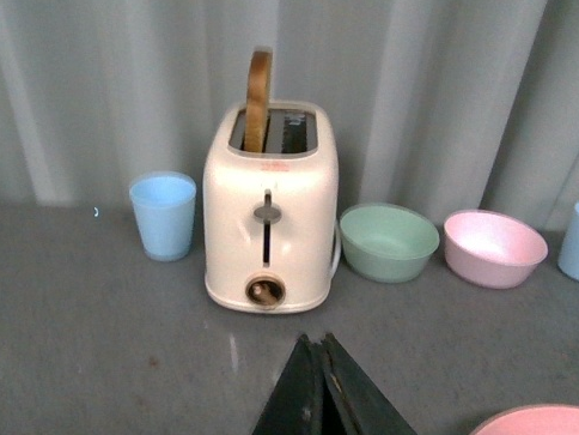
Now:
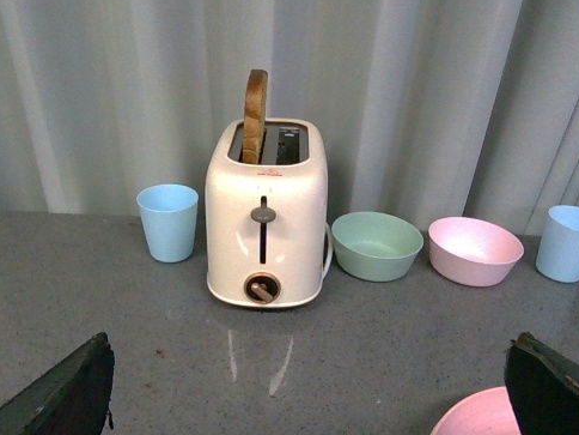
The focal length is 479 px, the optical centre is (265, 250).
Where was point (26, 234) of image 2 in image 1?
[13, 228]
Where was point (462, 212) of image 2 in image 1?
[479, 205]
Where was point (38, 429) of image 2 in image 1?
on the gripper
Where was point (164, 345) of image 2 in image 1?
[158, 355]
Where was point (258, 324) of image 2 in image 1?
[261, 330]
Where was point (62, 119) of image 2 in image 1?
[49, 104]
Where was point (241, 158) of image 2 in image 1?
[243, 147]
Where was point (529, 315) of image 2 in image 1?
[553, 320]
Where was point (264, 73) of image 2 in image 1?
[269, 55]
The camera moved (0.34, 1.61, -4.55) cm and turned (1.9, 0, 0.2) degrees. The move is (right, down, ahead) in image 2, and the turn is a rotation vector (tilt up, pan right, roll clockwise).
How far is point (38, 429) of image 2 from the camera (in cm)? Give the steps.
In image 1: it moves with the camera, so can't triangulate
Depth ≈ 7.1 cm
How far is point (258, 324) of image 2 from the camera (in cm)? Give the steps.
In image 1: (261, 330)
Lens distortion: small
Corrected for the turn = (261, 330) rotated by (-1.9, 0, -0.2) degrees = (261, 346)
Shift in y = 346 - 324 = 22 px
Pixels from centre = 346 - 250 = 96 px
Depth = (focal length × move down - pixels from centre × move ahead) / shift = (479 × 1.61 - 96 × (-4.55)) / 22 = (771.19 - (-436.8)) / 22 = 1207.99 / 22 = 54.9 cm
